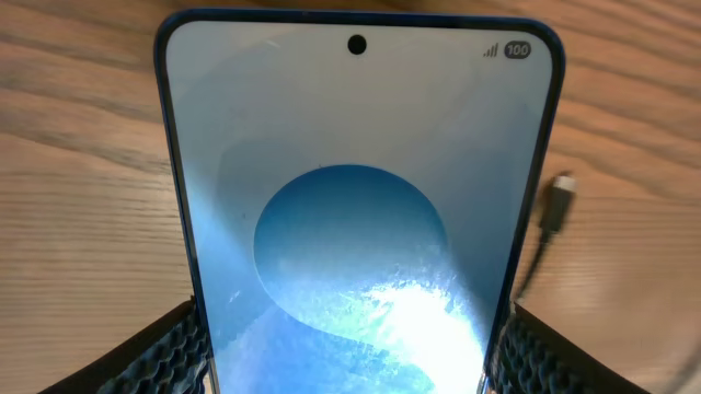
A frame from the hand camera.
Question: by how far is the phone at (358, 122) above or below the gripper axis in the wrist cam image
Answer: Relative to where the jaws point in the wrist view, the phone at (358, 122) is 5.5 centimeters up.

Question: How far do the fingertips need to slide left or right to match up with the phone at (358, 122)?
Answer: In the left-right direction, the phone at (358, 122) is displaced from the claw by 0.2 centimeters right.

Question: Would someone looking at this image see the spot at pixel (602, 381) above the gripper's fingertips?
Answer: No.

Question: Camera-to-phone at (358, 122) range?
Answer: The range from the camera to the phone at (358, 122) is 6.9 centimeters.

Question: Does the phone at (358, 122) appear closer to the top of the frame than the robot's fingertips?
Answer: Yes.

